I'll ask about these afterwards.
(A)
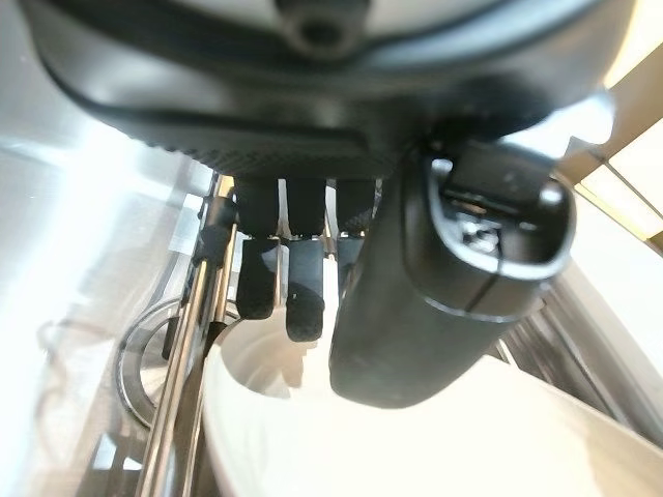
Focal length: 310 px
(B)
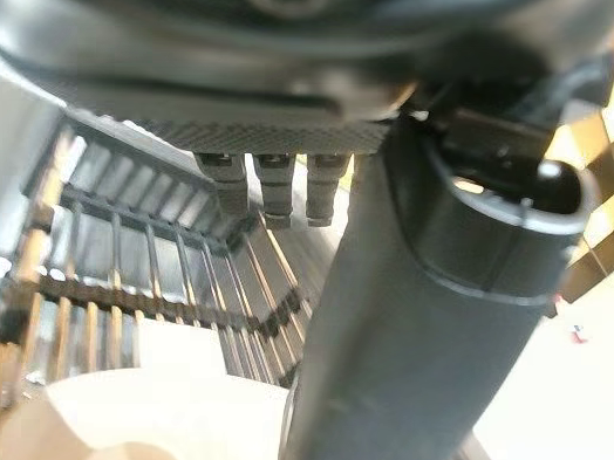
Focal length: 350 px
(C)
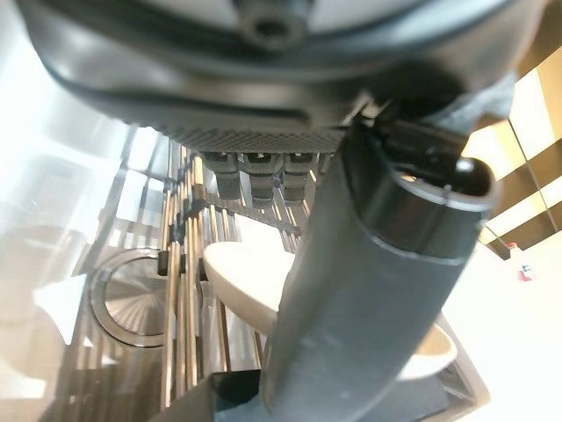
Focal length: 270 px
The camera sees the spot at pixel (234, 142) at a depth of 7.3 cm.
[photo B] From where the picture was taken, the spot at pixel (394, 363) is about 5.9 cm away.
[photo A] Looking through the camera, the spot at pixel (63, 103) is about 30.7 cm away.
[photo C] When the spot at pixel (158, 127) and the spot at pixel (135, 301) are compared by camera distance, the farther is the spot at pixel (135, 301).
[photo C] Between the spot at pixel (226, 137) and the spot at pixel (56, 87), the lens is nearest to the spot at pixel (226, 137).
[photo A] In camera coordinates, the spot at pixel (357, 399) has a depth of 8.4 cm.
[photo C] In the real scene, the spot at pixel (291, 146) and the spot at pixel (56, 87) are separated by 43.1 cm, point to point.
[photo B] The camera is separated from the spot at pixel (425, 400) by 6.1 cm.
